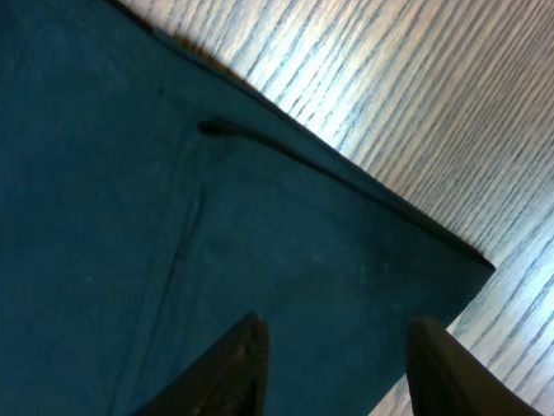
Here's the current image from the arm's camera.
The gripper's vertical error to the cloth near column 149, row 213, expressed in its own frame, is 1.3 in down.
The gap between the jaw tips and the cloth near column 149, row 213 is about 6.2 in.
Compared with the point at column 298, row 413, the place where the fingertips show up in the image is higher.
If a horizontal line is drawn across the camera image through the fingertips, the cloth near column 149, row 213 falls above it.
